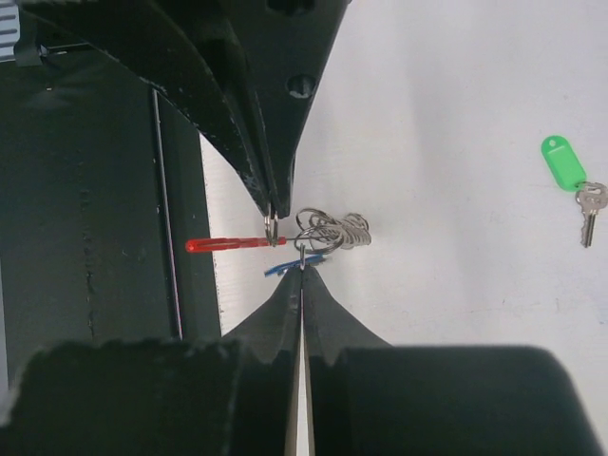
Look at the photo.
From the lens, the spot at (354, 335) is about 3 inches away.
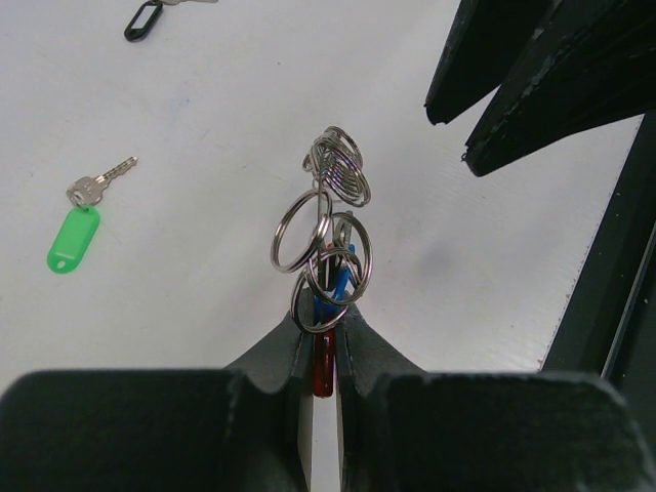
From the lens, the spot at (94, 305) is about 10 inches away.
